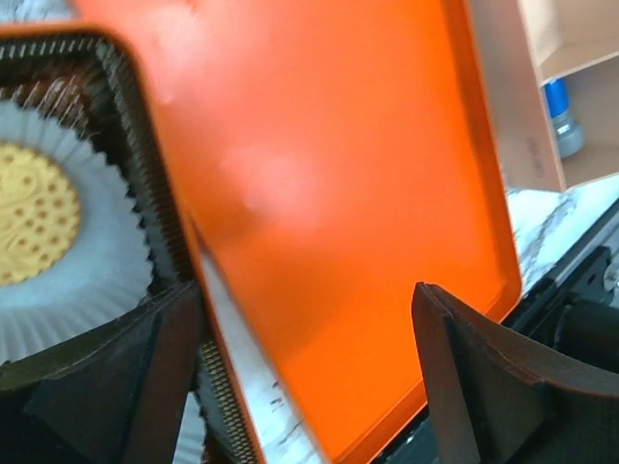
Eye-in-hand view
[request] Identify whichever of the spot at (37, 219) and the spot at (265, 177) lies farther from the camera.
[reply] The spot at (265, 177) is deeper.
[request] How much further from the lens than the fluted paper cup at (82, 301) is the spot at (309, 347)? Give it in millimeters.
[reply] by 80mm
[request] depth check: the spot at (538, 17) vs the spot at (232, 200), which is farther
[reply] I think the spot at (538, 17).
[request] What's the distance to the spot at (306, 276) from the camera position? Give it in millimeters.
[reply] Roughly 243mm from the viewpoint.
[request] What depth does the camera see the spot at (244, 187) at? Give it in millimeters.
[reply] Roughly 215mm.
